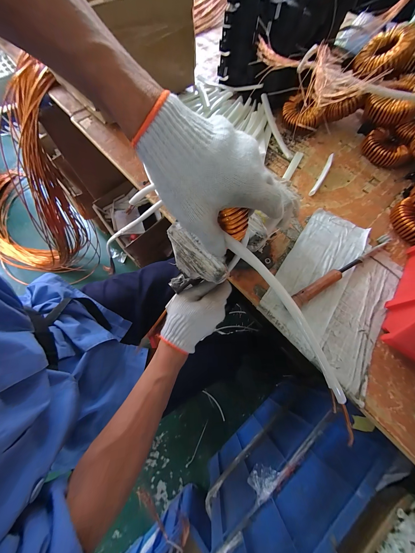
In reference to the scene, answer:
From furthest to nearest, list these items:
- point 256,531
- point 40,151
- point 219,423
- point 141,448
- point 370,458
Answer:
1. point 219,423
2. point 40,151
3. point 256,531
4. point 370,458
5. point 141,448

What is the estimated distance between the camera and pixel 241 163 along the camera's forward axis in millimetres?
162

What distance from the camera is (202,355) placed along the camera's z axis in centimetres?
103.8

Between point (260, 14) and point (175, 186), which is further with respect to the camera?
point (260, 14)

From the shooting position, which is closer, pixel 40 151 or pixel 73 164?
pixel 40 151

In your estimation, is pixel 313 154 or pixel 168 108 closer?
pixel 168 108

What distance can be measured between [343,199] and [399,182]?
16.3 cm

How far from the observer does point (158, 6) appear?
0.42 metres

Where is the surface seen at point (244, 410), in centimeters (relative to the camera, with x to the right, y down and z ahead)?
(19.0, 69.6, 100.9)

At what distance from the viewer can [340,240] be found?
16.18 inches

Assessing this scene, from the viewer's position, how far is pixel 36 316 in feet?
1.27

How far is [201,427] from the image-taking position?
946 mm

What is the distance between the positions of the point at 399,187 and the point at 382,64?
28.4 centimetres

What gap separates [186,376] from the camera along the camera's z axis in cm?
101.3

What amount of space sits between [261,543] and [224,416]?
0.61 meters

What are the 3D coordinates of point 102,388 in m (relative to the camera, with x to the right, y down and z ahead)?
(-0.222, 0.236, 0.411)

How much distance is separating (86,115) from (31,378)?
67.7 cm

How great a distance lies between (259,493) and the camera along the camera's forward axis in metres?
0.47

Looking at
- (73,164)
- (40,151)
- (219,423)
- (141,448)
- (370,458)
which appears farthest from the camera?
(219,423)

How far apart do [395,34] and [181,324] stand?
0.77 meters

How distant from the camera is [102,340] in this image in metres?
0.41

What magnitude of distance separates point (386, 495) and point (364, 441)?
0.09 m

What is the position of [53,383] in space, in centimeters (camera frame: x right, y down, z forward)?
(-23.4, 16.2, 29.5)
